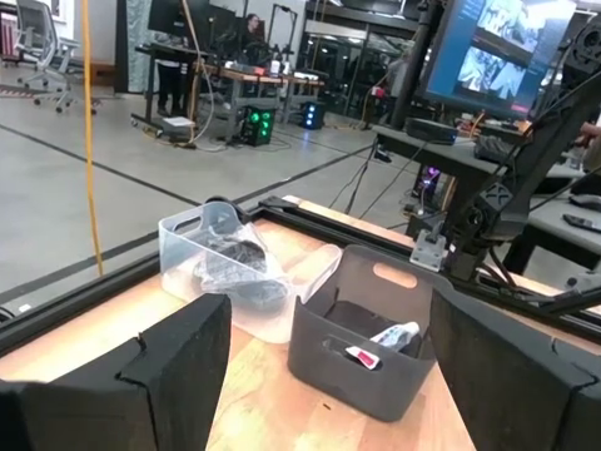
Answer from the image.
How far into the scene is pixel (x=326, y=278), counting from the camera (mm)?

481 mm

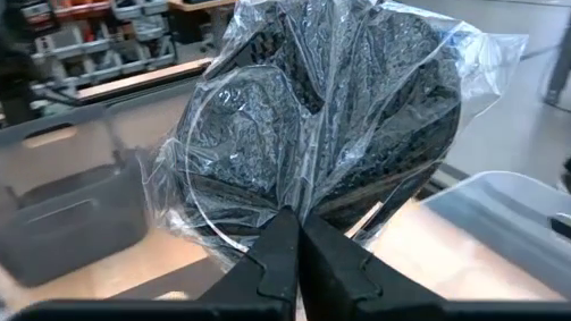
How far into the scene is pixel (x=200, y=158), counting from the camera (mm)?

113 mm

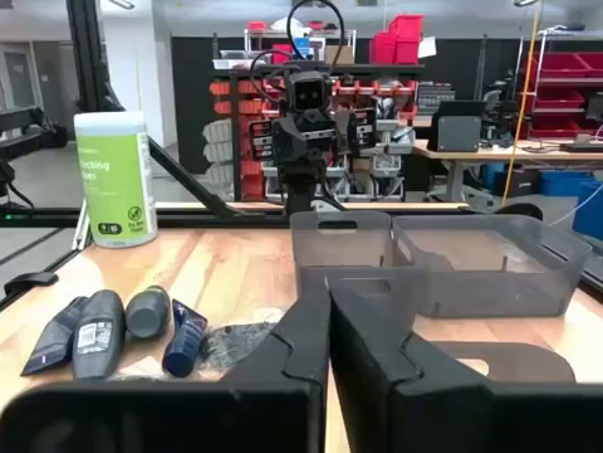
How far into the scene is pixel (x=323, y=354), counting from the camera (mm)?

68 mm

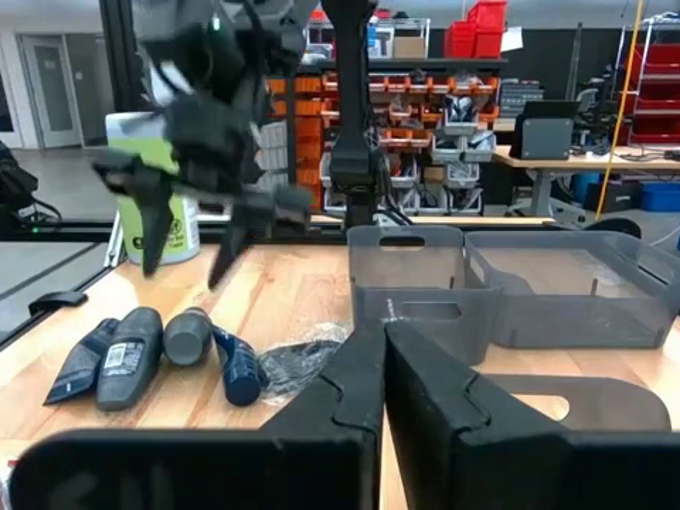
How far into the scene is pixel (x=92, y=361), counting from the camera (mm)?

392 mm

